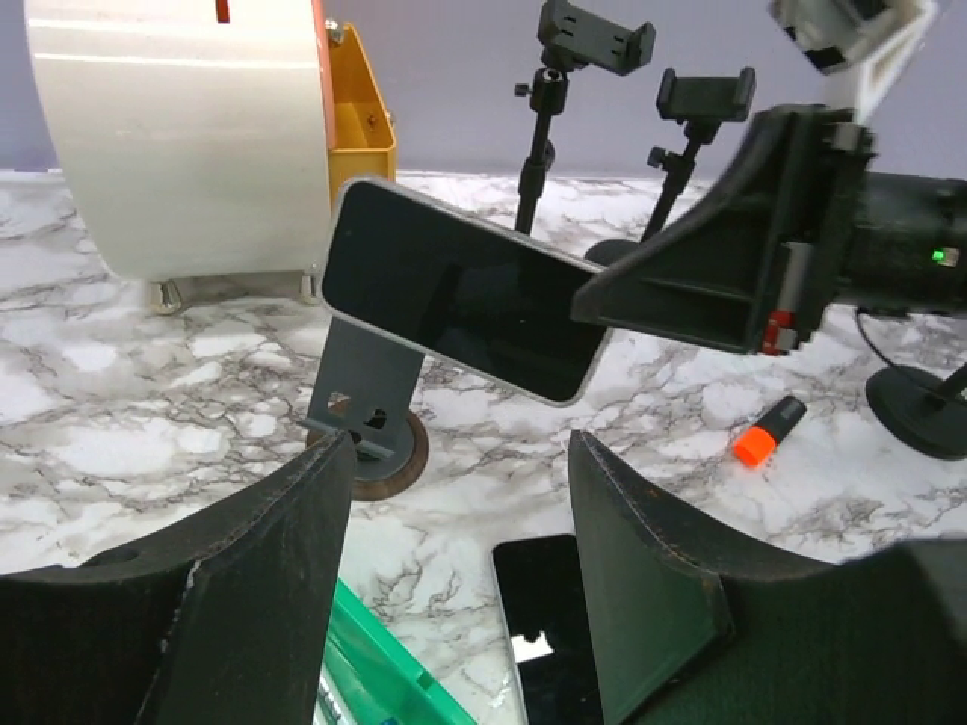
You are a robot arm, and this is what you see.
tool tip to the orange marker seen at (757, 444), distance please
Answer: approx 0.446 meters
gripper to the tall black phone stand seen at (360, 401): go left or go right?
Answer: Easy: left.
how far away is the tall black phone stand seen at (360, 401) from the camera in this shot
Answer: Roughly 0.388 meters from the viewpoint.
